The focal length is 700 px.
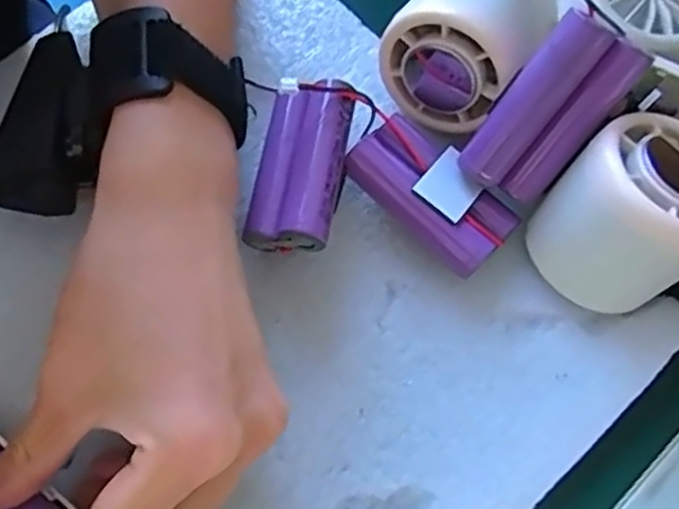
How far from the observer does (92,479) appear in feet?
0.805

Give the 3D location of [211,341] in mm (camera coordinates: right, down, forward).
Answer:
(-38, 26, 204)

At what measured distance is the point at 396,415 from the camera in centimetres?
26.8

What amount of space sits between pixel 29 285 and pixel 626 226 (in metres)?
0.217

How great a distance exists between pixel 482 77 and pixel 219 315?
5.46 inches

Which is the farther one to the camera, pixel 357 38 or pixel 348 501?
pixel 357 38

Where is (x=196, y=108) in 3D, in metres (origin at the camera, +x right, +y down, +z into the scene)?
(-0.049, -0.049, 0.234)

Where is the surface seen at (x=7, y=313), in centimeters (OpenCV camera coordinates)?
(-12.8, 2.3, 25.8)

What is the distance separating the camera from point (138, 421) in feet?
0.639

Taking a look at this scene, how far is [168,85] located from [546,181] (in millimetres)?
162

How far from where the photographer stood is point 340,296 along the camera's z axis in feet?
0.921

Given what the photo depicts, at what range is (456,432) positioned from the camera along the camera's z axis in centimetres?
26.7

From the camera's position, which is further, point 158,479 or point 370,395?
point 370,395

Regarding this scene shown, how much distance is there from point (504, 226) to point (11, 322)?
0.633ft

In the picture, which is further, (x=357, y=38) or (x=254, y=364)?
(x=357, y=38)

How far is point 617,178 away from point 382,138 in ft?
0.279

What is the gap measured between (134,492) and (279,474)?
0.075m

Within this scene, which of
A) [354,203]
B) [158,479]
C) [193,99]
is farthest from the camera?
[354,203]

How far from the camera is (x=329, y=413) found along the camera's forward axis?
26.7 cm

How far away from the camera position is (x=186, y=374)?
19.7 cm

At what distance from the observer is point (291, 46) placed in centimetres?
30.7

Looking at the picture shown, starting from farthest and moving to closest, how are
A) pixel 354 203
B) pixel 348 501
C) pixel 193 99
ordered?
pixel 354 203, pixel 348 501, pixel 193 99

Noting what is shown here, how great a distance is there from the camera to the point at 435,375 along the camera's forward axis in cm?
27.3
